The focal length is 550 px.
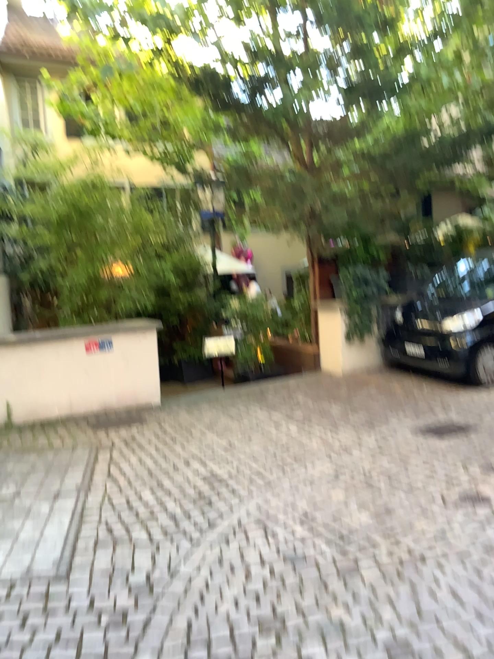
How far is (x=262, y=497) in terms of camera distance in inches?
138

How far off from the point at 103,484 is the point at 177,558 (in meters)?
1.12

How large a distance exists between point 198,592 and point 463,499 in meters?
1.79

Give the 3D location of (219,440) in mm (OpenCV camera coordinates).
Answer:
(-226, 982, 4578)

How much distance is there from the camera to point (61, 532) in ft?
10.1

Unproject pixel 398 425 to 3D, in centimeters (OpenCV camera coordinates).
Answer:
(131, 88, 472)

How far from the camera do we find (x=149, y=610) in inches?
93.3

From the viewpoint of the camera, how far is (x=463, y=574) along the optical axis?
8.52 feet

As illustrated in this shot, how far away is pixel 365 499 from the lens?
339 centimetres

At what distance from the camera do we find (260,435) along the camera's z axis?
4672mm

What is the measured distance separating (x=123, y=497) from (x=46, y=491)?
0.55 m

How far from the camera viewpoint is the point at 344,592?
7.99 feet

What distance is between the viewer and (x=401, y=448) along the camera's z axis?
4168 mm

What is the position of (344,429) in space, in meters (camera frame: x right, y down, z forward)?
(0.84, 0.92, 4.69)

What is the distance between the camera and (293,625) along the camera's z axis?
7.18 feet
